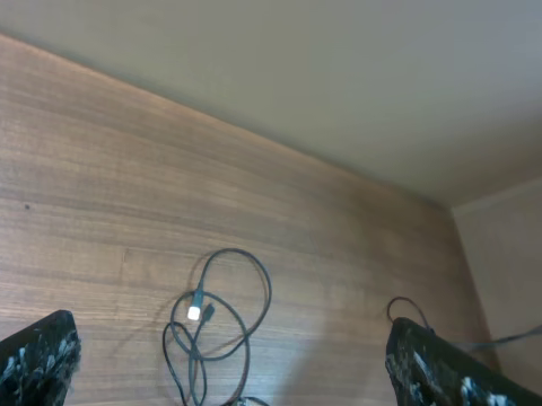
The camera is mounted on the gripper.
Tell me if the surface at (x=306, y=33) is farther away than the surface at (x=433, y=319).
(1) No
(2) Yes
(1) No
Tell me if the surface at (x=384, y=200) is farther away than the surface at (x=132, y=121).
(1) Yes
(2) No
(1) Yes
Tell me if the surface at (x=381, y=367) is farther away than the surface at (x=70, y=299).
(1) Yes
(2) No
(1) Yes
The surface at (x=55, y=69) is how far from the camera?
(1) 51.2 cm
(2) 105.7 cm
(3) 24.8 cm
(1) 51.2 cm
